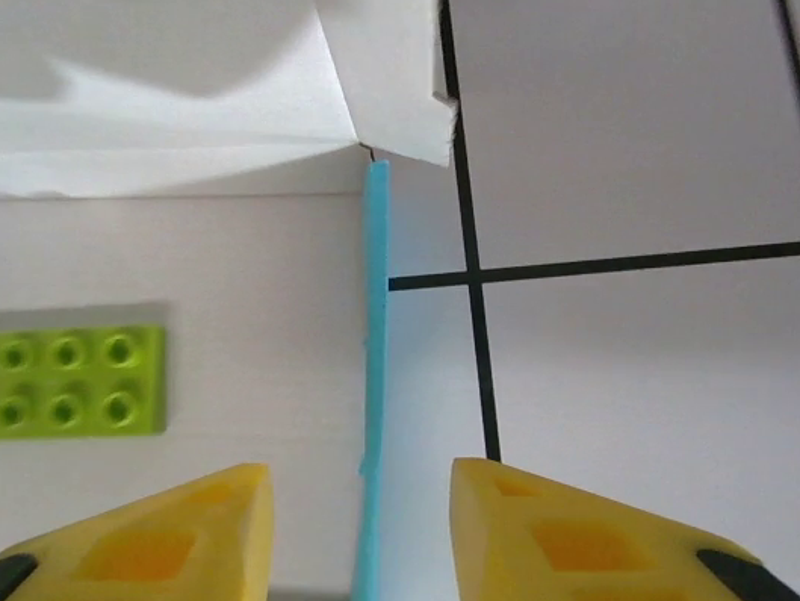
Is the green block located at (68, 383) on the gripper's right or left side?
left
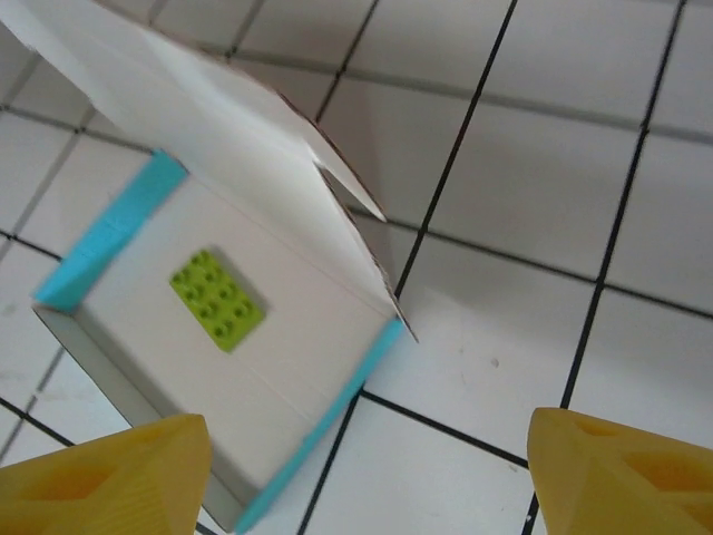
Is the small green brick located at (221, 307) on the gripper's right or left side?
left
